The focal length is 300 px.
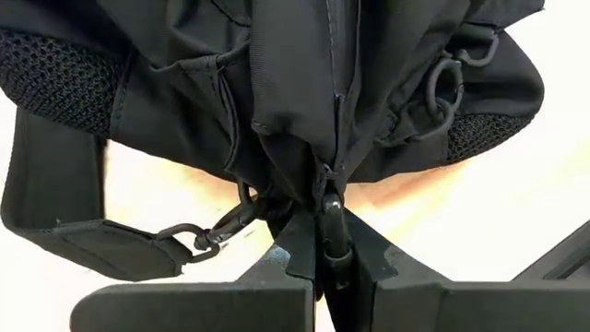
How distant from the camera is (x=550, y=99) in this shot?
0.575 ft

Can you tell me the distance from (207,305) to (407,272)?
4.2 cm

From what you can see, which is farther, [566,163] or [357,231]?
[566,163]

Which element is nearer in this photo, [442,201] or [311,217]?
[311,217]

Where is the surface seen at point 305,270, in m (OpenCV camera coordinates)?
(0.002, 0.021, 0.061)

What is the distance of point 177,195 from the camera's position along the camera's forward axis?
0.582 feet

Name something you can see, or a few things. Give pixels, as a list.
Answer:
- shoulder strap [55, 217]
- mesh side pocket [55, 68]
- snap hook [199, 233]

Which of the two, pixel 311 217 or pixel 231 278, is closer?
pixel 311 217

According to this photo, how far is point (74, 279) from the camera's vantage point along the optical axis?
16.8 cm

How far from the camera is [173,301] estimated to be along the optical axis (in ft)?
0.11

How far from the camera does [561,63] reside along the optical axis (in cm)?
18.1

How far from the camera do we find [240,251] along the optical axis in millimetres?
168

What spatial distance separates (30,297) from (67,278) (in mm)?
21

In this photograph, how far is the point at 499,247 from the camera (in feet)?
0.52

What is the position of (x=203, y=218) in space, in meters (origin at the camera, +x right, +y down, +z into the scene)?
(-0.055, 0.029, 0.173)

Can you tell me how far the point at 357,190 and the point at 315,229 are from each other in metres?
0.09

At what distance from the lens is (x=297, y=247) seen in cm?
7.2

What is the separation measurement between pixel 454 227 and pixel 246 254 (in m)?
0.12
